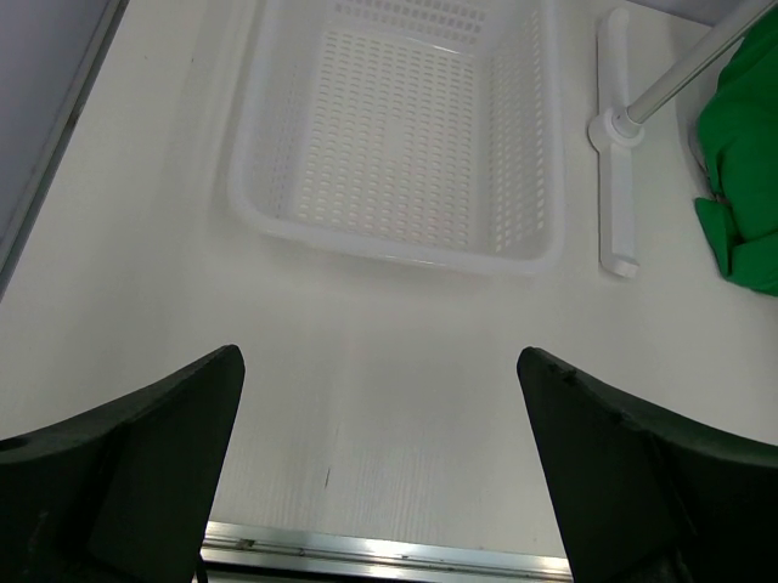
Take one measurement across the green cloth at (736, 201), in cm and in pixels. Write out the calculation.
Real span ≈ 26.9 cm
Edge pixels: (736, 54), (736, 283)
Span in pixels = 283 − 54 = 229 px
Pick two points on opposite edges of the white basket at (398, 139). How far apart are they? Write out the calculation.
Real span ≈ 27.0 cm
Edge pixels: (236, 136), (561, 136)
Span in pixels = 561 − 236 = 325 px
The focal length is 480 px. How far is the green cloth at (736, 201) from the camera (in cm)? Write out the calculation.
Distance from the camera = focal length × real span / span in pixels = 480 × 26.9 / 229 = 56.4 cm
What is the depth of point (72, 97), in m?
0.451
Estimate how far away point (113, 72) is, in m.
0.454
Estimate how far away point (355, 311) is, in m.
0.433
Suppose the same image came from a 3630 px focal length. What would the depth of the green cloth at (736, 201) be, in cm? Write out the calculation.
Distance from the camera = focal length × real span / span in pixels = 3630 × 26.9 / 229 = 426.4 cm
